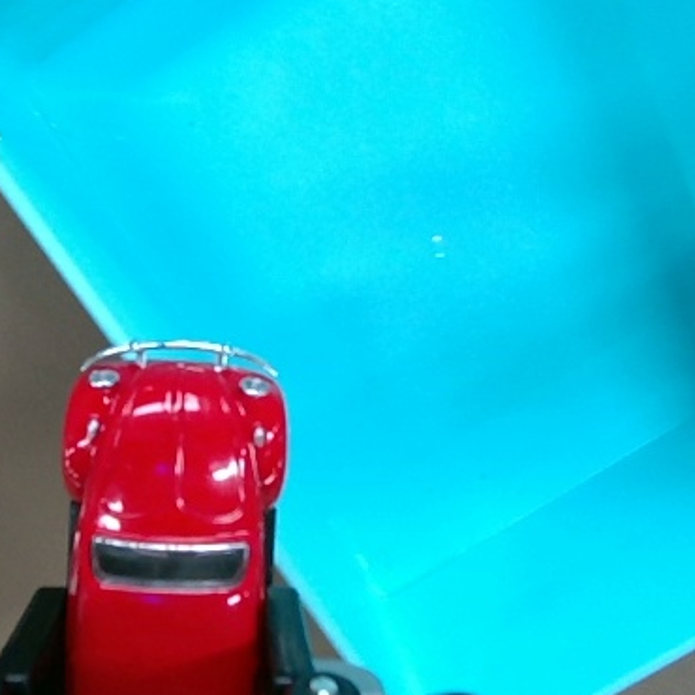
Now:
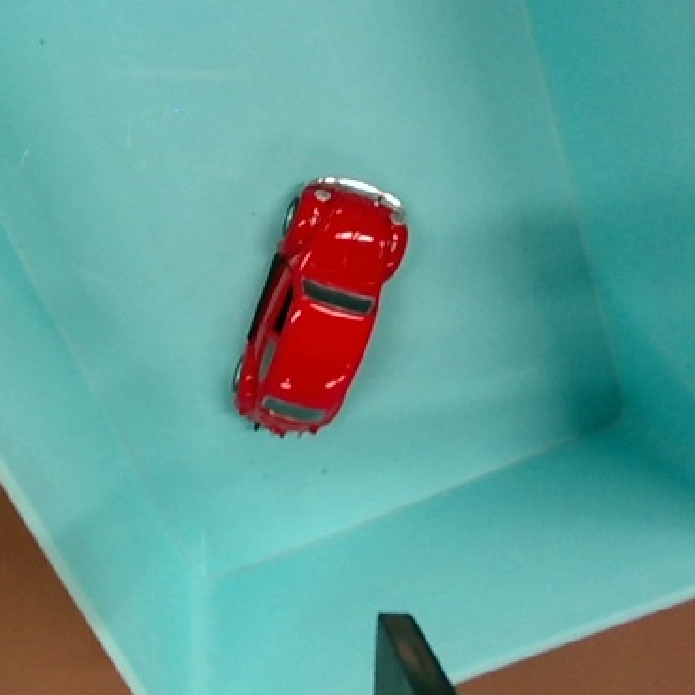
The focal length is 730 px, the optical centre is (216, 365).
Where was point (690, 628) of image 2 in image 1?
out of view
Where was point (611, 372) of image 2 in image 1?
out of view
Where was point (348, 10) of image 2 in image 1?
[463, 42]
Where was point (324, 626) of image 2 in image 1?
[526, 620]
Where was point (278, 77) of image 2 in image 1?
[406, 115]
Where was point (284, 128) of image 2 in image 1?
[416, 161]
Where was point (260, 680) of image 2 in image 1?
[482, 682]
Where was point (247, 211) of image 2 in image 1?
[389, 243]
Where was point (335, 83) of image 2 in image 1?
[457, 111]
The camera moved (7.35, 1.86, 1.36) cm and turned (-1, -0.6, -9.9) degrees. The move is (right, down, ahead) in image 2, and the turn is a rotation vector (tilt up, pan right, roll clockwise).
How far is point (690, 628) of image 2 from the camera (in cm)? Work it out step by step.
In image 1: out of view, so can't triangulate
Depth ≈ 38.9 cm
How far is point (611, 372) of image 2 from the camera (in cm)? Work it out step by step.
In image 1: out of view, so can't triangulate
Depth ≈ 33.1 cm
